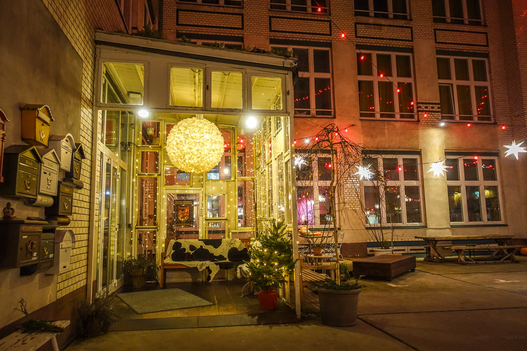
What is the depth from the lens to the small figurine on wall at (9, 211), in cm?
273.4
